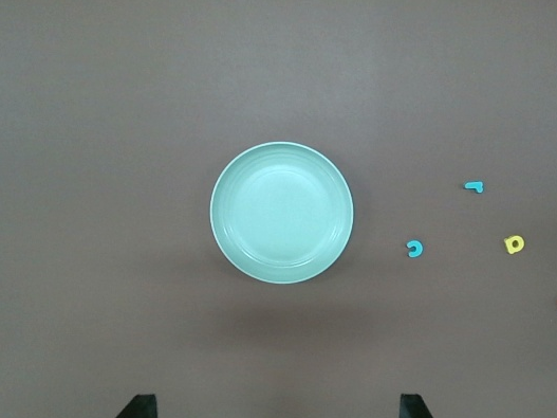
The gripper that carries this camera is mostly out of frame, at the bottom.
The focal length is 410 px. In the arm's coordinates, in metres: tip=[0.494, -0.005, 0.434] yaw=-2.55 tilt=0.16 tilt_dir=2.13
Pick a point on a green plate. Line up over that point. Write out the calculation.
Green plate: at (280, 213)
Where the gripper would land: (299, 216)
Gap right in the image ≈ -0.028 m
Gap up in the image ≈ 0.005 m
Image right, in the arm's axes = (cos(yaw), sin(yaw)) = (cos(-2.55), sin(-2.55)) = (-0.830, -0.558)
Image up, in the arm's axes = (-sin(yaw), cos(yaw)) = (0.558, -0.830)
Move = gap right * image right + gap up * image up = -0.028 * (-0.830, -0.558) + 0.005 * (0.558, -0.830) = (0.026, 0.011) m
Target = tip + move = (0.494, -0.005) + (0.026, 0.011) = (0.520, 0.006) m
Length of the move = sqrt(0.026^2 + 0.011^2) = 0.028 m
Lined up before the move (within 0.02 m)? 0.028 >= 0.02, so no
